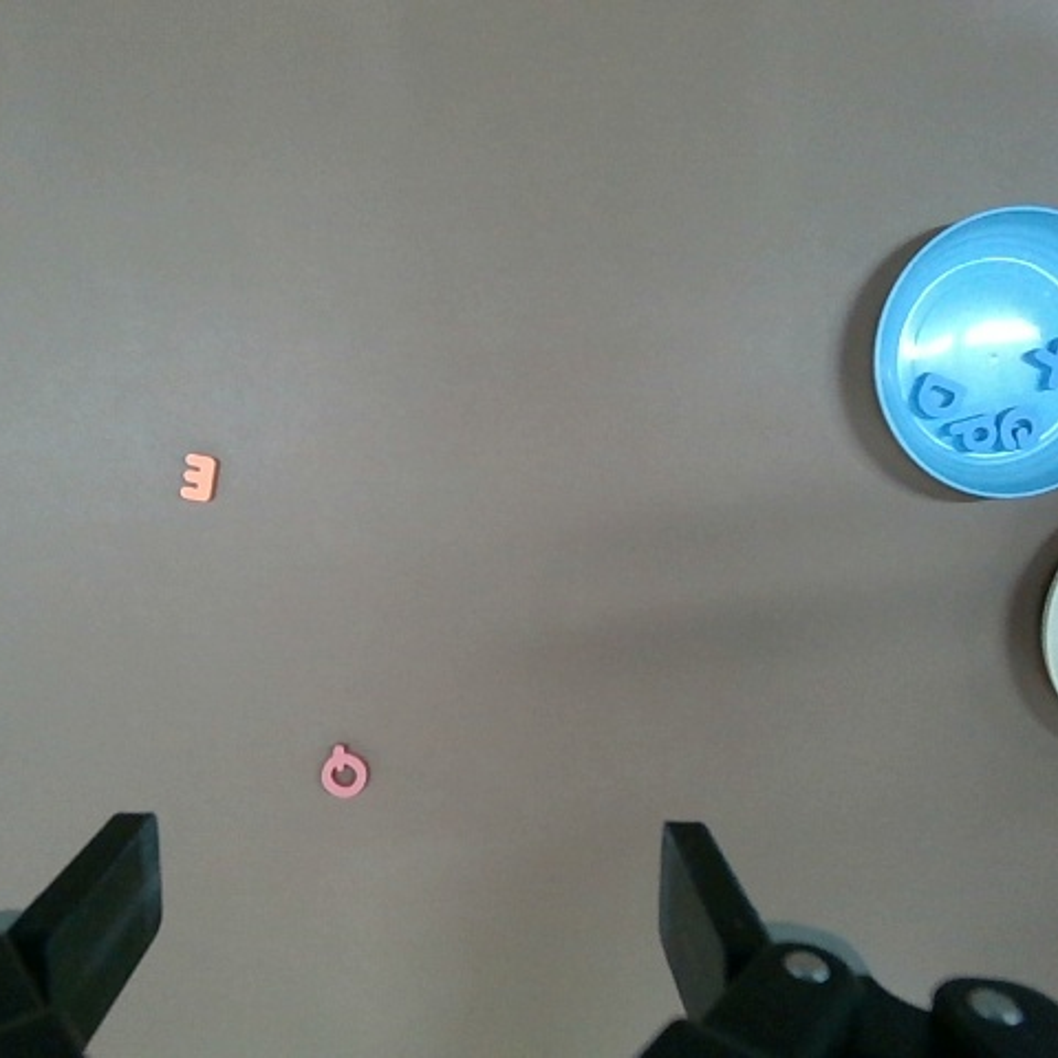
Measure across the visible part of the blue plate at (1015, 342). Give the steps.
Physical span ≈ 19.8 cm
Edge pixels: (1015, 208), (1015, 497)
Span in the image = 497 - 208 = 289 px
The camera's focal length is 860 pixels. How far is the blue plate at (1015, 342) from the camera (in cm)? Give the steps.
Distance from the camera = focal length × physical span / span in the image = 860 × 19.8 / 289 = 58.9 cm
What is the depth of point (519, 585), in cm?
61.8
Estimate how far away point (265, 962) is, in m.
0.641
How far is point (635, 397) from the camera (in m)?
0.606
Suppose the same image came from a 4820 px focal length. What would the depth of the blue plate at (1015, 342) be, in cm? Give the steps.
Distance from the camera = focal length × physical span / span in the image = 4820 × 19.8 / 289 = 330.2 cm
